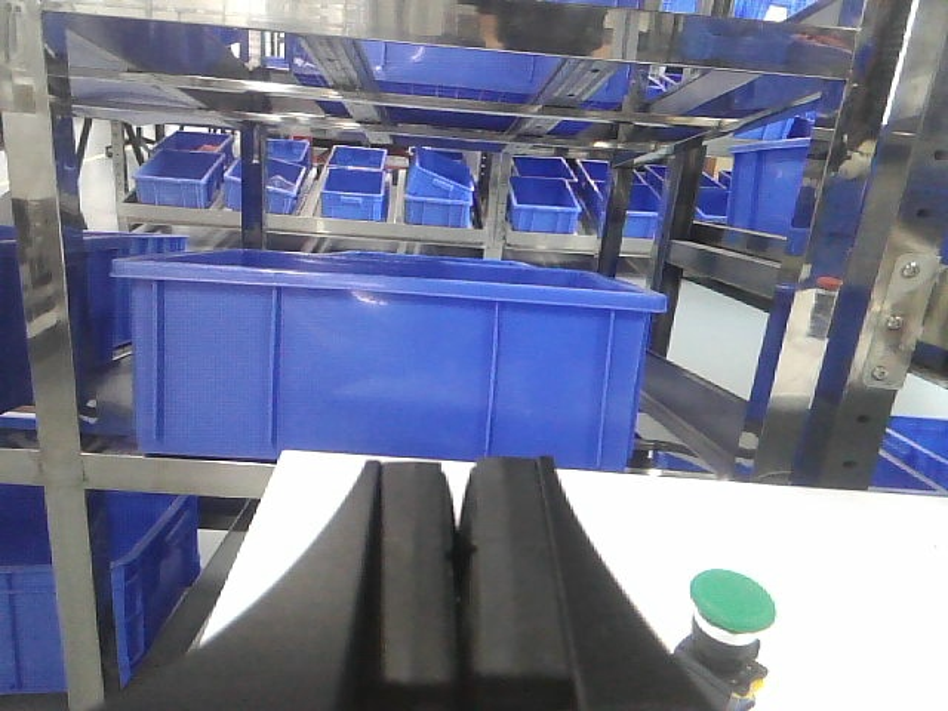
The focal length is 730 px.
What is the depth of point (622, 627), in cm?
7.6
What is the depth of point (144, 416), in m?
0.635
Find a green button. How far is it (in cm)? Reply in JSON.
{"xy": [732, 605], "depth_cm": 33.9}
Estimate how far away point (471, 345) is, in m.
0.616
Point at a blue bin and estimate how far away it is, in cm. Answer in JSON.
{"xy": [385, 363], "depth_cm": 61.9}
